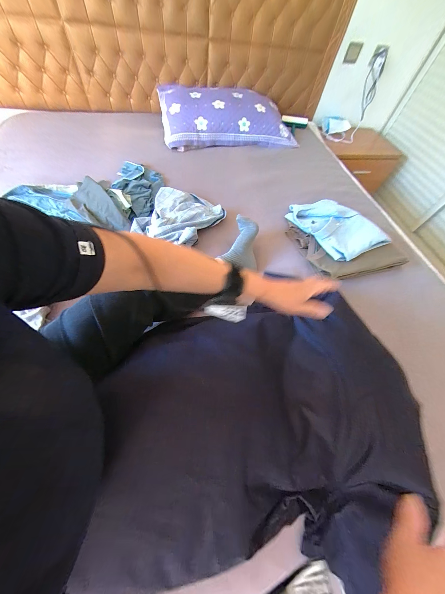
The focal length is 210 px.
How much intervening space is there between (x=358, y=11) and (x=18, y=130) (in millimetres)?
1885

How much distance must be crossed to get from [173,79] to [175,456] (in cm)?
170.9

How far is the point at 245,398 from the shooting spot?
17.37 inches

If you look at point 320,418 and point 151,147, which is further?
point 151,147

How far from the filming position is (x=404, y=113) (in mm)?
1399

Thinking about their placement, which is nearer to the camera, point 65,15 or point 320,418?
point 320,418

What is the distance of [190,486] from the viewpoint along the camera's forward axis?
13.41 inches

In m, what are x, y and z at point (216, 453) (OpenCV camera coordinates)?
(-0.011, 0.284, 0.374)

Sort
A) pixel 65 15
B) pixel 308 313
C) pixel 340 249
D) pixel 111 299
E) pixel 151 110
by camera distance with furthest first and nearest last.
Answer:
pixel 151 110 → pixel 65 15 → pixel 340 249 → pixel 111 299 → pixel 308 313

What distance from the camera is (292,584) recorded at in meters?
0.20

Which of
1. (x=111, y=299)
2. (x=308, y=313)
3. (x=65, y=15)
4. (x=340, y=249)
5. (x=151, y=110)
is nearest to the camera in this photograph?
(x=308, y=313)

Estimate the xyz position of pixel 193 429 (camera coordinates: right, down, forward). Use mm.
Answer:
(-57, 257, 400)

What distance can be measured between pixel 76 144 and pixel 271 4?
1.11 m

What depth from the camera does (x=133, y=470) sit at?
0.34m

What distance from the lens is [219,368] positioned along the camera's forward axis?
0.48 metres

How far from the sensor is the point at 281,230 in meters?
0.86

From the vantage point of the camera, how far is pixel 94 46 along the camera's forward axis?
3.266 ft

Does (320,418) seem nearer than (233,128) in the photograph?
Yes

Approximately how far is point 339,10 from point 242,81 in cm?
62.1

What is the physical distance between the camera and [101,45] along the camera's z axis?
992 mm

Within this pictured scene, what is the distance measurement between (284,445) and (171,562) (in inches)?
9.54

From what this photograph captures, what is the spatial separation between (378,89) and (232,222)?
5.164ft

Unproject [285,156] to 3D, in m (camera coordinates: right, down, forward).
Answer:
(0.344, -0.769, 1.135)
